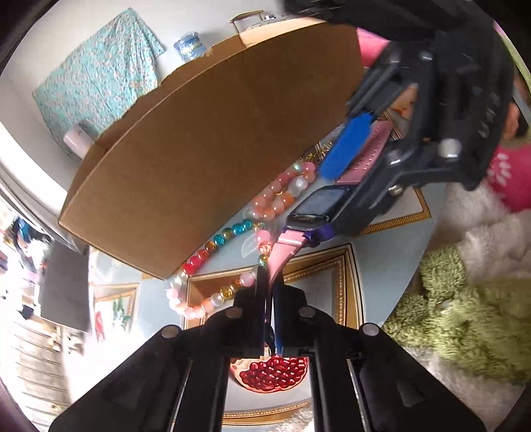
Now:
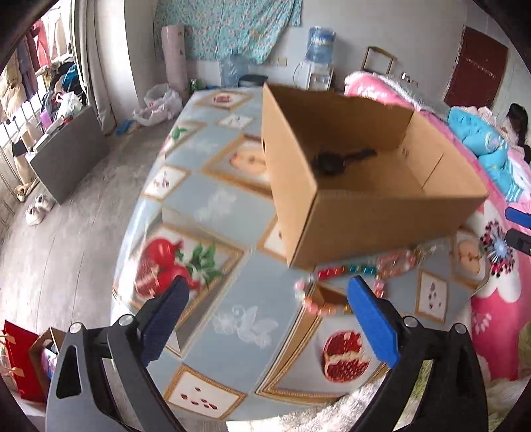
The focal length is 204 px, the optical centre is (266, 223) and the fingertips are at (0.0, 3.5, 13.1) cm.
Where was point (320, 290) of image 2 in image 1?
[196, 286]
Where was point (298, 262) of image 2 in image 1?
[165, 270]
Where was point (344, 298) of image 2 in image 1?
[225, 279]
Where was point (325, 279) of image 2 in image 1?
[196, 271]
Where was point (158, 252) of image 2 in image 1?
[99, 323]
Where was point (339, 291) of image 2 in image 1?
[217, 276]
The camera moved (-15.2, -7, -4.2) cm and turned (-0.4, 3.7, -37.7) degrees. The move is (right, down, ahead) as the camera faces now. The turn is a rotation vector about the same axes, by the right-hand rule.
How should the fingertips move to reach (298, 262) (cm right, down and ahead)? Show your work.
In image 1: (165, 270)
Lens distortion: too large to triangulate
Depth by eye: about 20.4 cm
Right of the camera = (x - centre x) * depth / focal length = (298 - 266) * 20.4 / 204 = 3.2 cm
Down from the camera = (y - centre y) * depth / focal length = (262 - 223) * 20.4 / 204 = 3.9 cm
Offset = (right, down, depth) - fingertips = (3.2, 3.9, 20.4) - (0.0, 3.5, 13.1) = (3.2, 0.4, 7.3) cm
Between the fingers? no
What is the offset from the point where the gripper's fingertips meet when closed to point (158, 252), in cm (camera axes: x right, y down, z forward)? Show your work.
In image 1: (99, 323)
Lens distortion: too large to triangulate
Depth by eye: about 21.3 cm
Right of the camera: about -12.6 cm
Down from the camera: about 3.3 cm
Offset = (right, down, depth) - fingertips = (-12.6, 3.3, 21.3) - (0.0, 3.5, 13.1) = (-12.6, -0.2, 8.2) cm
Between the fingers? no
